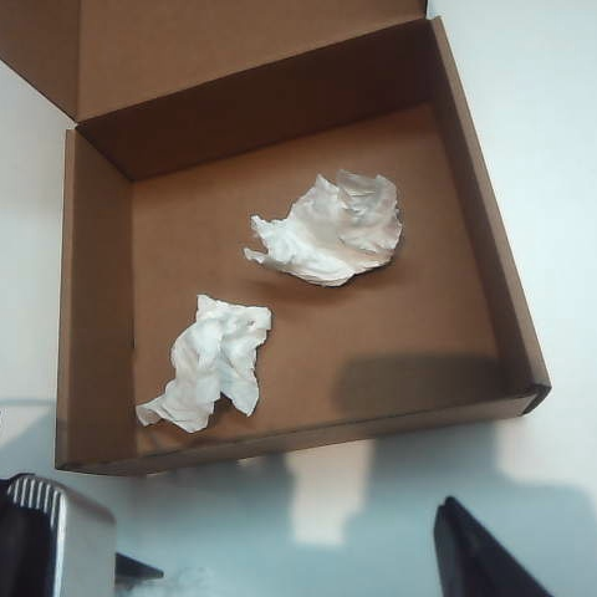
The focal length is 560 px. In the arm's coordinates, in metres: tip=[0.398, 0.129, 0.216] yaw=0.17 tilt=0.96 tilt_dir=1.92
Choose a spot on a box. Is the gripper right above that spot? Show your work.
Box: pixel (210, 108)
Where the gripper would land: (364, 527)
Offset right in the image ≈ -0.070 m
Offset up in the image ≈ 0.208 m
Image right, in the arm's axes = (cos(yaw), sin(yaw)) = (cos(0.17), sin(0.17)) = (0.986, 0.169)
Image up, in the arm's axes = (-sin(yaw), cos(yaw)) = (-0.169, 0.986)
Move = offset right × image right + offset up × image up = -0.070 × (0.986, 0.169) + 0.208 × (-0.169, 0.986) = (-0.104, 0.193) m
Goal = tip + move = (0.398, 0.129) + (-0.104, 0.193) = (0.294, 0.322) m
Distance to move = √((-0.104)² + 0.193²) = 0.219 m
Lined up (within 0.02 m)? 0.219 ≥ 0.02, so no
